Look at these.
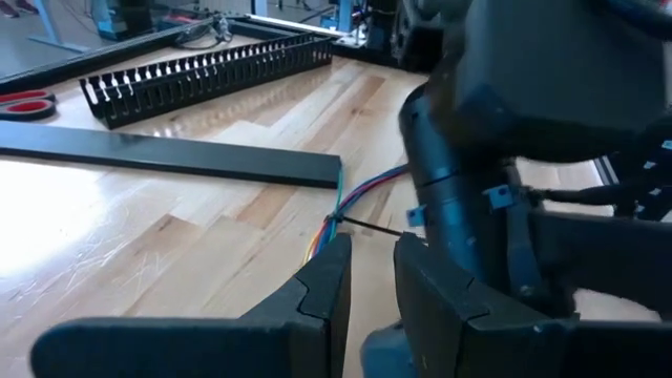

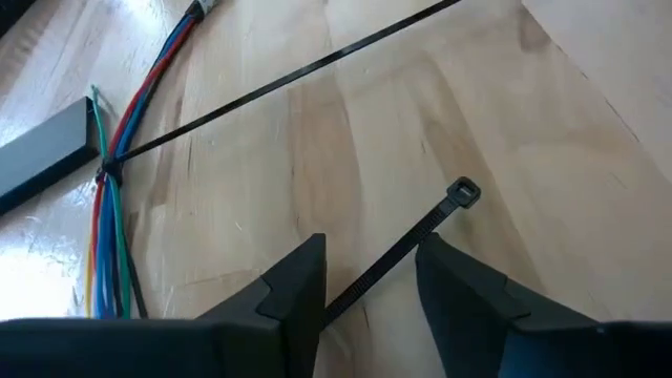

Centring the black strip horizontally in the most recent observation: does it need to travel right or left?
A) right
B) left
B
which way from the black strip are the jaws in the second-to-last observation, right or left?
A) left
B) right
B
